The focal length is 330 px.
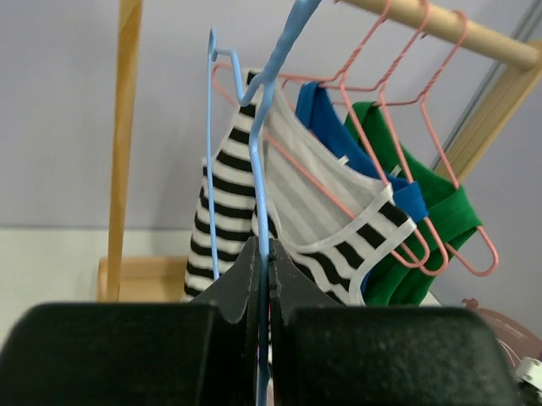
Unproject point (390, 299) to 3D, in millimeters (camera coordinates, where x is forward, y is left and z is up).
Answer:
(442, -160, -126)

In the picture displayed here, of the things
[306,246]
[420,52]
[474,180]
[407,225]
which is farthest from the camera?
[474,180]

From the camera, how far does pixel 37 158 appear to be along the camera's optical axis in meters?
0.596

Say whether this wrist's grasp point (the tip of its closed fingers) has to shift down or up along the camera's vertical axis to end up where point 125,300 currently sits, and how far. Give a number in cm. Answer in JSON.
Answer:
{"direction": "down", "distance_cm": 15.2}

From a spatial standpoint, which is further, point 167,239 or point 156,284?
point 167,239

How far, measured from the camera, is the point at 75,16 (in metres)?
0.489

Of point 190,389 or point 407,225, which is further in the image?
point 407,225

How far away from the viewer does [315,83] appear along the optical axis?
487 millimetres

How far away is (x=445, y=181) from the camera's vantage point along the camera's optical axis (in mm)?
385

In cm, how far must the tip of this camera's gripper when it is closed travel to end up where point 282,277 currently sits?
5.1

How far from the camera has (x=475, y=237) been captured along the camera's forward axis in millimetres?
869

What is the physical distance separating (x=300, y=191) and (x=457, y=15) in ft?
0.894

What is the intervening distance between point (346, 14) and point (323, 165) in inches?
15.30

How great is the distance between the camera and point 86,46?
1.696 feet

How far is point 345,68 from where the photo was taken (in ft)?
1.195

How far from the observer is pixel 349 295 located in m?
0.422

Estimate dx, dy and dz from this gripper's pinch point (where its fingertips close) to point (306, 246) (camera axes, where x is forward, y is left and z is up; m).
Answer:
(0.288, -0.048, -0.034)

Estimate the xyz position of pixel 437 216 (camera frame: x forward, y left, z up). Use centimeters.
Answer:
(37.3, -18.8, -1.2)

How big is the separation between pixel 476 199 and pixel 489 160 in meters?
0.105

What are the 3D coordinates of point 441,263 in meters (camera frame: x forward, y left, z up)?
(0.362, -0.187, -0.064)

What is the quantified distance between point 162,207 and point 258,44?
0.403m

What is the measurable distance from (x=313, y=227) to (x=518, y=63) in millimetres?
356

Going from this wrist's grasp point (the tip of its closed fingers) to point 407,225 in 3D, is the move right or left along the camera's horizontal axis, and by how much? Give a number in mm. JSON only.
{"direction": "right", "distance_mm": 145}

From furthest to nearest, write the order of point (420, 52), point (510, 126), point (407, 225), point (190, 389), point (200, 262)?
point (510, 126)
point (420, 52)
point (200, 262)
point (407, 225)
point (190, 389)

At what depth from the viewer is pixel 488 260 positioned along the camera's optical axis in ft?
2.737

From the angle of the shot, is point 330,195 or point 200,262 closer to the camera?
point 330,195

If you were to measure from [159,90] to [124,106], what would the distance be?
318 mm
